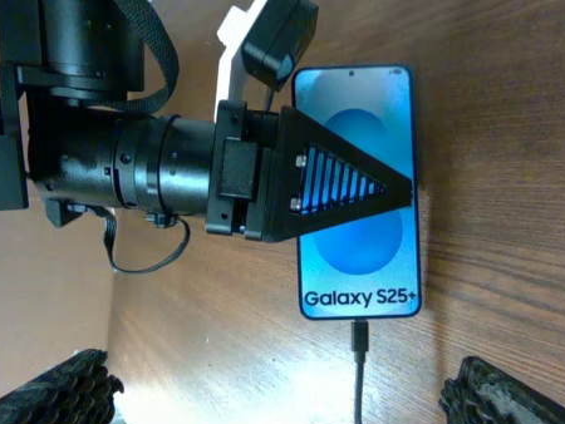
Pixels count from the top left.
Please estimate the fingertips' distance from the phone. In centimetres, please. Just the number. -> 13.9
